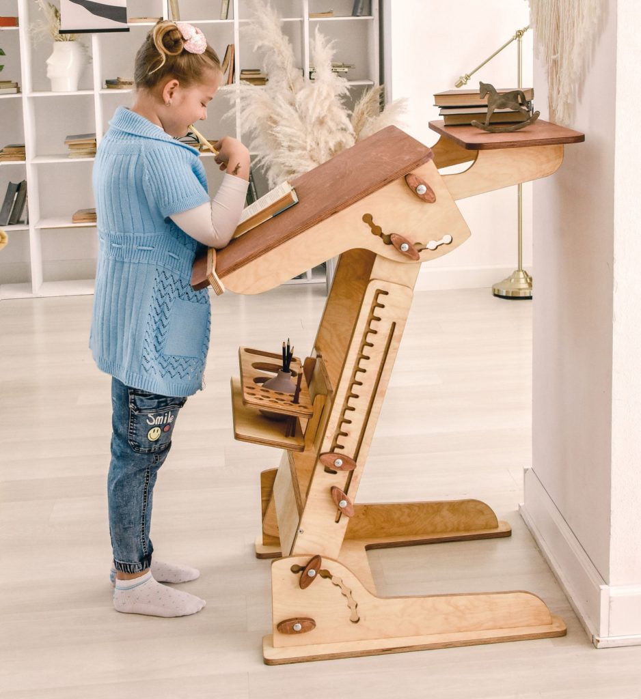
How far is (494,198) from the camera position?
5.28m

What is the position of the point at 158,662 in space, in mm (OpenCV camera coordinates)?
(-344, 667, 2029)

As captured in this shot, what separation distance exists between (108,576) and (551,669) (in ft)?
3.63

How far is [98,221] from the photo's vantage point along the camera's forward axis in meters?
1.93

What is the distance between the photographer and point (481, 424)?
3307mm

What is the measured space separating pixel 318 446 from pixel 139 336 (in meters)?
0.43

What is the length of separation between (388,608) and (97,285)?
934mm

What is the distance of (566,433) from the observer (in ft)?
7.41

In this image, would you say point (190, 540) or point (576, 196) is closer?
point (576, 196)

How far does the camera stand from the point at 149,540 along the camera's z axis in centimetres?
221

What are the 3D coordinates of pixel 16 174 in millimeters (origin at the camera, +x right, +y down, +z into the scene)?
(-1872, -1080, 5875)

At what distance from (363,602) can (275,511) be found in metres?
0.51

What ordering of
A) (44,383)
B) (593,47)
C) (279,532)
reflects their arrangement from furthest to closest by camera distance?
(44,383) → (279,532) → (593,47)

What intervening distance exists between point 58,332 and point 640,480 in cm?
341

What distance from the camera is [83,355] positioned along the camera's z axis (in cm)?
430

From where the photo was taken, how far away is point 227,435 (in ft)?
10.9

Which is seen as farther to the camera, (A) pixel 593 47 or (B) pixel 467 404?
(B) pixel 467 404

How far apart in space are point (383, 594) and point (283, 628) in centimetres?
35

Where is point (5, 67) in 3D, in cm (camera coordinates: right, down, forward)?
(-188, -168, 569)

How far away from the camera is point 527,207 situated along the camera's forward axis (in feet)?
17.7

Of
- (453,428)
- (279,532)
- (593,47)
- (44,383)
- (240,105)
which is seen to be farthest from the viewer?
(240,105)

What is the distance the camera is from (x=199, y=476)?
9.74 ft

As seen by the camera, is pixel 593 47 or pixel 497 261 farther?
pixel 497 261
